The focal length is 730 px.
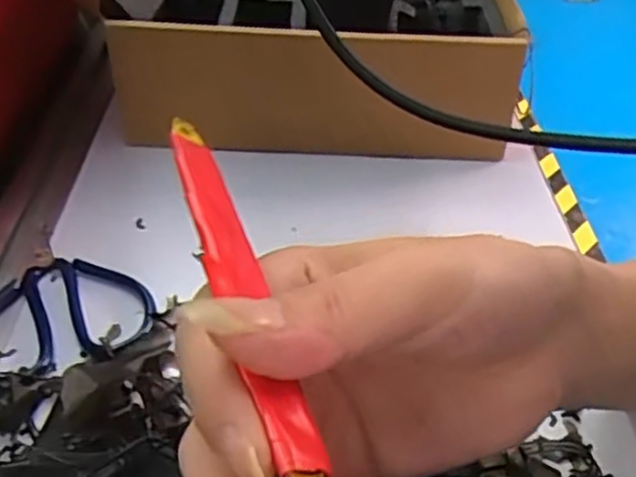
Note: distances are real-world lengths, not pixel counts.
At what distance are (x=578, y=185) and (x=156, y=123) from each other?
153.5cm

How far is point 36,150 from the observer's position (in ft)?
1.503

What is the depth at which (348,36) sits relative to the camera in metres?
0.438

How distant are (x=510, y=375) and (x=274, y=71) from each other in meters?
0.315

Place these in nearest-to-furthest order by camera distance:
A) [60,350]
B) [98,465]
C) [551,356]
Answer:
[551,356], [98,465], [60,350]

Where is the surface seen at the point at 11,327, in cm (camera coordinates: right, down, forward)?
(-14.8, 4.3, 36.1)

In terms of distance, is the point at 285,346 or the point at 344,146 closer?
the point at 285,346

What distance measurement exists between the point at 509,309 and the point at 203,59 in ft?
1.080

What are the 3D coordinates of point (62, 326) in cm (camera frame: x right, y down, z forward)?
(-12.5, 4.3, 36.4)

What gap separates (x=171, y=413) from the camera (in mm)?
303

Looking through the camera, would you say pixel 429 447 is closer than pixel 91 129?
Yes

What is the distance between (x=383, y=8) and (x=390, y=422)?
1.254ft

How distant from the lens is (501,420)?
19.3cm

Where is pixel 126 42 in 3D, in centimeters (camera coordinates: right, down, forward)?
(-11.4, -11.7, 44.7)

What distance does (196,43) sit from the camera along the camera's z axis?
447 mm

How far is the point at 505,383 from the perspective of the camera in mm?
190

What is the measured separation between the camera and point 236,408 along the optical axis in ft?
0.436

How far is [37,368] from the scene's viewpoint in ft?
1.104

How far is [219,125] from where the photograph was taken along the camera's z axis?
18.94 inches

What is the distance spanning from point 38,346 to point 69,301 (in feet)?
0.108

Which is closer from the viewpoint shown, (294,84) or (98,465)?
(98,465)

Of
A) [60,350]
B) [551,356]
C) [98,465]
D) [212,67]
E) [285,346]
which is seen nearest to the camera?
[285,346]

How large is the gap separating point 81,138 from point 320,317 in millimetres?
377
